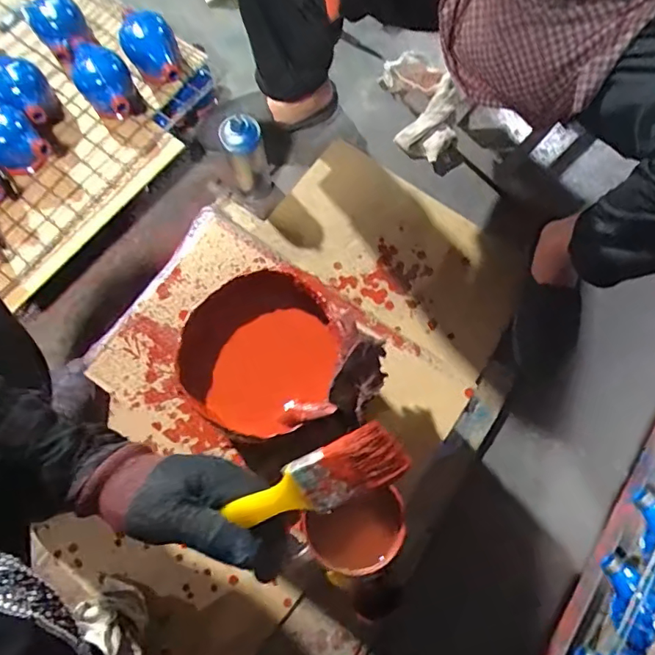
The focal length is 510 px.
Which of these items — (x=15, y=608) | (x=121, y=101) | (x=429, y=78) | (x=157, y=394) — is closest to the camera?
(x=15, y=608)

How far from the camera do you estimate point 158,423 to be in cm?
58.0

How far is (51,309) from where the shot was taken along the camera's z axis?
869 millimetres

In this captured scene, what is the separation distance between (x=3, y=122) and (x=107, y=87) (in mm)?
167

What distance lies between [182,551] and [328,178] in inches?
25.67

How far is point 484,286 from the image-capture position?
34.49 inches

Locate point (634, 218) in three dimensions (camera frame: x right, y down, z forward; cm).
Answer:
(33.4, -11.9, 55.2)

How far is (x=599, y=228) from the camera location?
0.63 m

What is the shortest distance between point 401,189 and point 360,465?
2.293 ft

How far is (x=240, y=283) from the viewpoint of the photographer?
51.7 centimetres

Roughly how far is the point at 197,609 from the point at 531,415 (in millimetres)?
620

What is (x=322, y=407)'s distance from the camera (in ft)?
1.40

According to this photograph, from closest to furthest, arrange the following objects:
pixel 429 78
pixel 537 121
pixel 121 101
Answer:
pixel 537 121
pixel 121 101
pixel 429 78

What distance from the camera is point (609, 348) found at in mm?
835

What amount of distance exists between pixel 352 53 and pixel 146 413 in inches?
31.93

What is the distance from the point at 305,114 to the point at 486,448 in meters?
0.65

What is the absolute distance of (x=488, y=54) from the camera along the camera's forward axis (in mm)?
650

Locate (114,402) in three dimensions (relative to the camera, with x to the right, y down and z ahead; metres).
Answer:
(-0.247, 0.087, 0.590)

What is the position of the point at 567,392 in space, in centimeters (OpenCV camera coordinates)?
(41.1, 11.1, 86.7)

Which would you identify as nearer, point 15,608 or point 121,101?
point 15,608

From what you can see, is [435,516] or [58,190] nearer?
[435,516]

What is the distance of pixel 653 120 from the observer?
528 mm

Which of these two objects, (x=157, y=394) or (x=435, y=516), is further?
(x=435, y=516)
